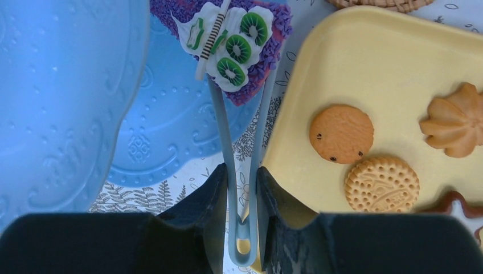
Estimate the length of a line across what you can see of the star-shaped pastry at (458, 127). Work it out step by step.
True size ≈ 3.9 cm
Endpoints: (444, 97), (470, 152)
Apparent size = sqrt((470 - 444)^2 + (152 - 97)^2) = 61 px
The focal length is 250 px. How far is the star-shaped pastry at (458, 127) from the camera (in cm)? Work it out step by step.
Distance = focal length * true size / apparent size = 250 * 3.9 / 61 = 16.0 cm
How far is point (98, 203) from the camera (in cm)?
24.8
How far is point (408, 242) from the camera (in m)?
0.031
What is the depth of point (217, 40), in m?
0.102
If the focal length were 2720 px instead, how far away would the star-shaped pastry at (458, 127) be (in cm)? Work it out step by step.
Distance = focal length * true size / apparent size = 2720 * 3.9 / 61 = 173.9 cm
